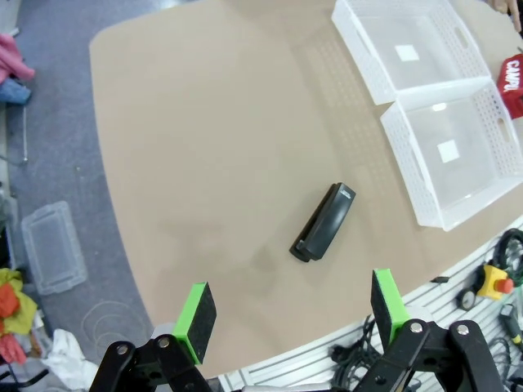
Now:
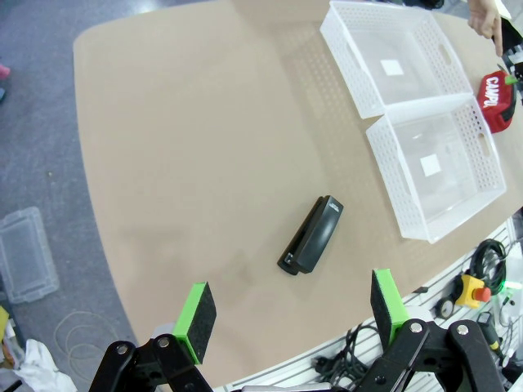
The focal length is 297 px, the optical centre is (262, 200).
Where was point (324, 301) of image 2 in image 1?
[338, 289]
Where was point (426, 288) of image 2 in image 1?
[447, 278]
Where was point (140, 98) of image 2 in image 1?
[154, 93]
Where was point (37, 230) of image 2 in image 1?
[67, 223]
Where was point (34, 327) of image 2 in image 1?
[62, 317]
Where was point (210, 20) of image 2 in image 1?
[221, 14]
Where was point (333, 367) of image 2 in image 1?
[348, 356]
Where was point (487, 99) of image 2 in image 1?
[507, 83]
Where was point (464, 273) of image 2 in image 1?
[487, 263]
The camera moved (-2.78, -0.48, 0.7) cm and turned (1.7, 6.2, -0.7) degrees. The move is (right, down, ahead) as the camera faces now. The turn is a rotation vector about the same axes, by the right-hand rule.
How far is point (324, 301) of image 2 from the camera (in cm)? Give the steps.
Match in image 1: (338, 289)
Lens distortion: too large to triangulate
Depth ~ 41.6 cm
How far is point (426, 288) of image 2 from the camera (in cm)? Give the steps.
Match in image 1: (447, 278)
Lens distortion: too large to triangulate
Depth ~ 60.6 cm
